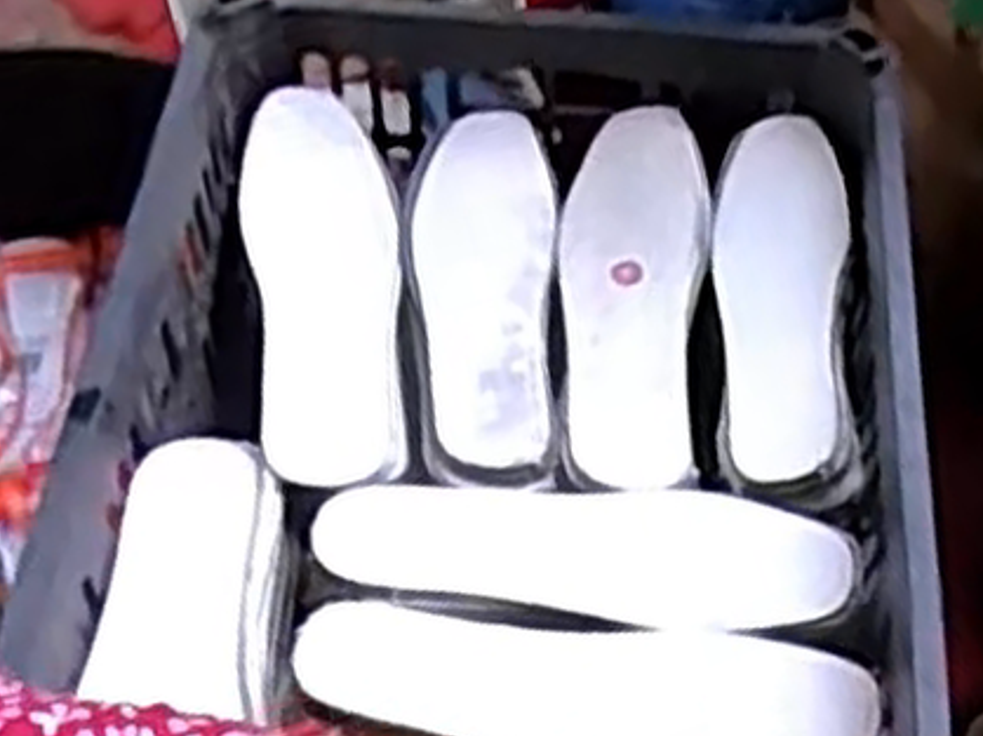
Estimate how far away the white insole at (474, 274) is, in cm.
81.7
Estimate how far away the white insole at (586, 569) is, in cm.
73.1
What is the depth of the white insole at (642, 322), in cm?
82.4
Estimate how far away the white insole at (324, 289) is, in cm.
80.4
